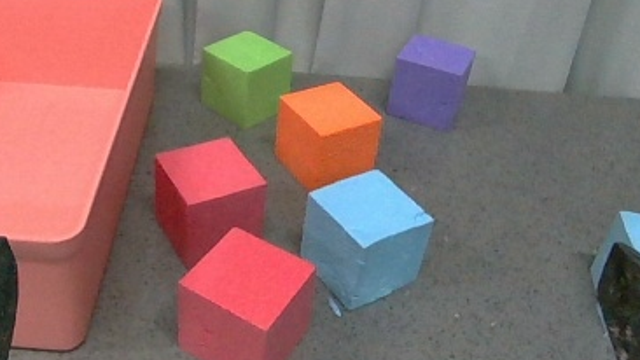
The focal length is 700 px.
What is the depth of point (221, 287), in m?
0.40
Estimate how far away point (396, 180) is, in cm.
58.7
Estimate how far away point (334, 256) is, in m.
0.46
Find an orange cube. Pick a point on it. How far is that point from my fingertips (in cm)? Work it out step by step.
Where the fingertips would meet: at (308, 264), depth ≈ 10.2 cm
Orange cube: at (327, 144), depth ≈ 53.9 cm
Forward = object depth - fingertip depth = 53.9 - 10.2 = 43.7 cm
Right of the fingertips ≈ 5.9 cm
Down from the fingertips ≈ -1.4 cm
Straight-line distance = sqrt(forward^2 + right^2 + down^2) = sqrt(43.7^2 + 5.9^2 + (-1.4)^2) = 44.1 cm
